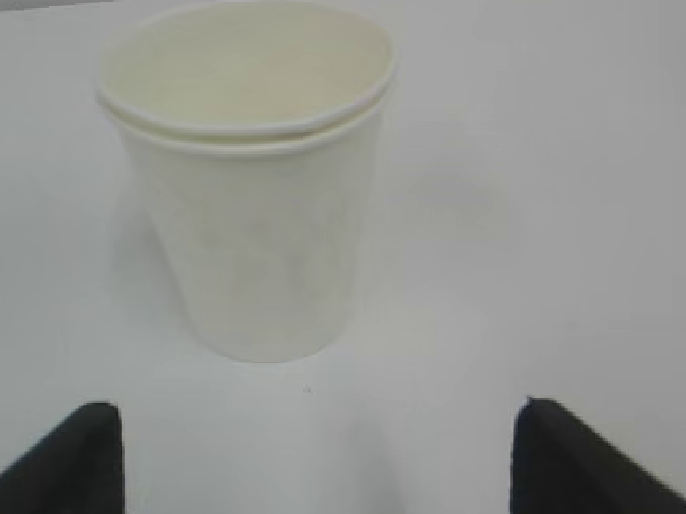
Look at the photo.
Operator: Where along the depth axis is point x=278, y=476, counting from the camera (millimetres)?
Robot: around 206 millimetres
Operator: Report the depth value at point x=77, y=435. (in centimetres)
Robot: around 10.2 centimetres
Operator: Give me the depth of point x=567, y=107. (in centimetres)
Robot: around 34.7 centimetres
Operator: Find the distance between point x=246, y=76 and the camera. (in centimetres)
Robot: around 21.9 centimetres
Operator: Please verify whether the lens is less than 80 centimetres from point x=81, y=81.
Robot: yes
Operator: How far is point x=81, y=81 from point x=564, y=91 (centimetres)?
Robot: around 22.3 centimetres
